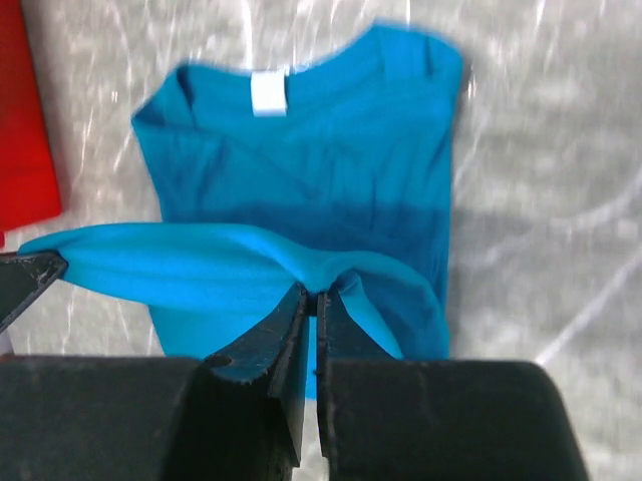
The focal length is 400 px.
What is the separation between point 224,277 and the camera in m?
0.190

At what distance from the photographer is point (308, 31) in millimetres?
241

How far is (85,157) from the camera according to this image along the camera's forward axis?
378 millimetres

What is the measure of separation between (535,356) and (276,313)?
0.197 meters

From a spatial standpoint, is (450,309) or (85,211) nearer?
(450,309)

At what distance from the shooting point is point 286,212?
0.913 feet

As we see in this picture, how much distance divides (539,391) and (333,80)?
23.1cm

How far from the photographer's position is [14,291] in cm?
22.6

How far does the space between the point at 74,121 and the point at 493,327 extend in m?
0.402

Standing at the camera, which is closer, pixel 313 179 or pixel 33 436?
pixel 33 436

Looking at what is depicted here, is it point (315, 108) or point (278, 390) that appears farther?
point (315, 108)

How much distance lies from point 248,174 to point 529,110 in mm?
183

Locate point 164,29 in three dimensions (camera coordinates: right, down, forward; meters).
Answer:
(-0.123, -0.156, 0.290)

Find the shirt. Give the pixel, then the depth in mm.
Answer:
(321, 150), 253 mm

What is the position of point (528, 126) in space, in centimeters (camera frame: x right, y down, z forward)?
(10.3, -5.8, 20.3)

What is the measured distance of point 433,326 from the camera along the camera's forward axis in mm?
232

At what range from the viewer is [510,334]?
0.239 metres

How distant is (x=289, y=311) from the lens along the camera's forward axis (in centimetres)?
10.7
